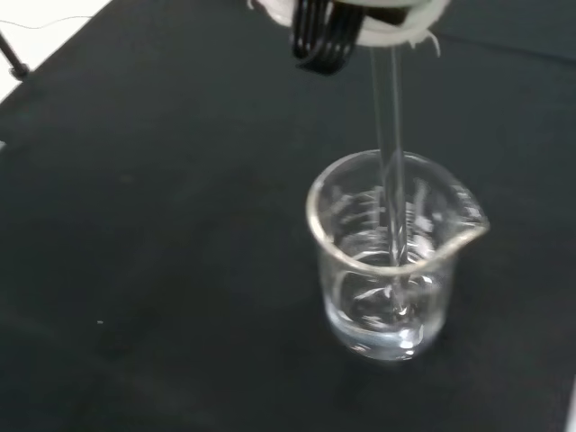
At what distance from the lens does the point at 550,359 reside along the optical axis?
0.286m

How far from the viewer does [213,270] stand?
1.122ft

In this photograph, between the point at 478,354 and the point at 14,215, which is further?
the point at 14,215

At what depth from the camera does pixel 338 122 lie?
0.409 m

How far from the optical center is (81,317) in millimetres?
332

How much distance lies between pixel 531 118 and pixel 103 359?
323mm

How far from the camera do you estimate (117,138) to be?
424mm

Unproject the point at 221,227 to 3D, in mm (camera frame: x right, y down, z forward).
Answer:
(-45, 7, 362)

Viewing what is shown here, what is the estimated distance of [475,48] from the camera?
0.444m

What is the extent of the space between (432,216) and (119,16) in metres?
0.393

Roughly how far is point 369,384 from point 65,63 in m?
0.384

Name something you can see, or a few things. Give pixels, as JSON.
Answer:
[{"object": "beaker", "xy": [360, 310]}]

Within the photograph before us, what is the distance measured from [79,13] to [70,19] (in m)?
0.038

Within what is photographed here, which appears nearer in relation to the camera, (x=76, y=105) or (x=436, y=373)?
(x=436, y=373)

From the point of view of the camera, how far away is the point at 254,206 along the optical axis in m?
0.370

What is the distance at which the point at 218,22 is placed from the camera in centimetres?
50.4

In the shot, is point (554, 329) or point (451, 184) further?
point (554, 329)

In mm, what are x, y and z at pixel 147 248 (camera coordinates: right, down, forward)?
(-93, 21, 358)
